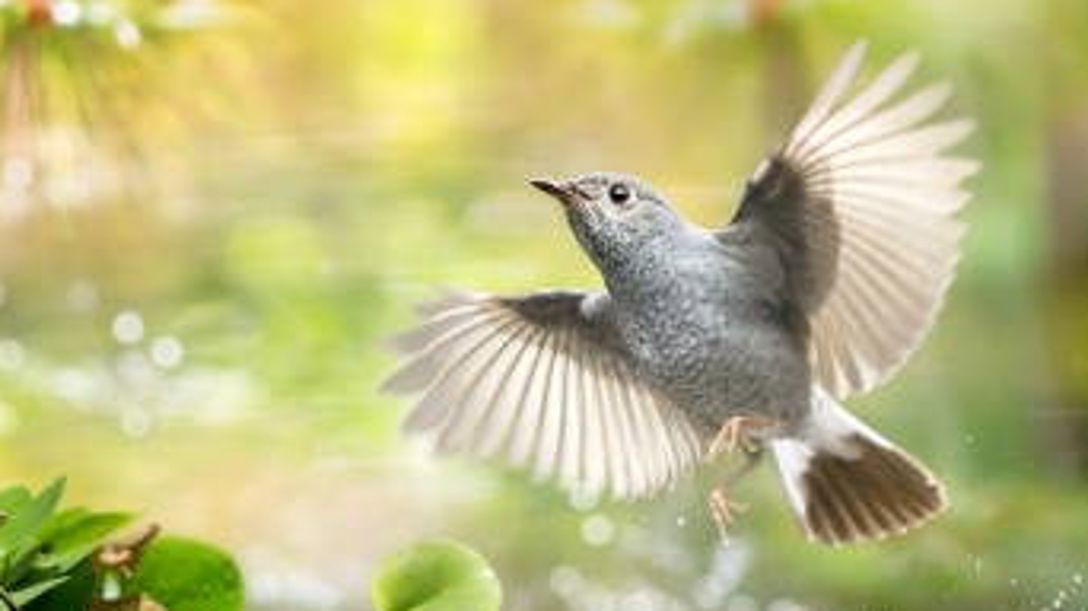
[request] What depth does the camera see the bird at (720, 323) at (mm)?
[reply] 635 mm
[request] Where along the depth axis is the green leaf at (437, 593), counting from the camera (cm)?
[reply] 66 cm
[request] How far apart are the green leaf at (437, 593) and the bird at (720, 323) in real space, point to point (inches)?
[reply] 4 in
